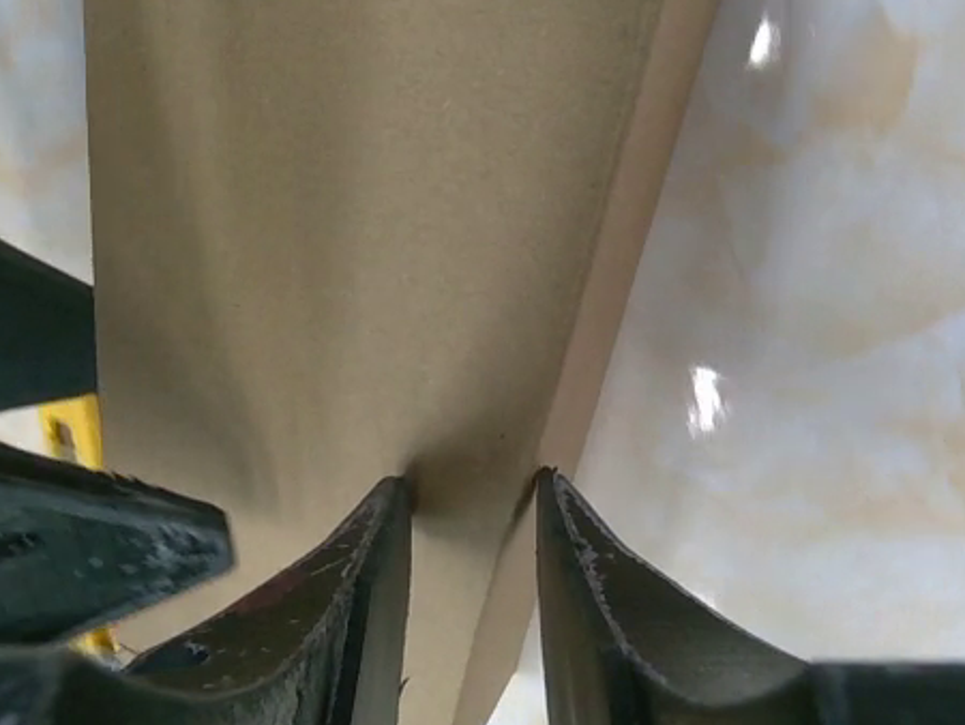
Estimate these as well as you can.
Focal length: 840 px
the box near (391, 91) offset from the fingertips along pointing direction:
0.026 m
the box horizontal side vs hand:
left
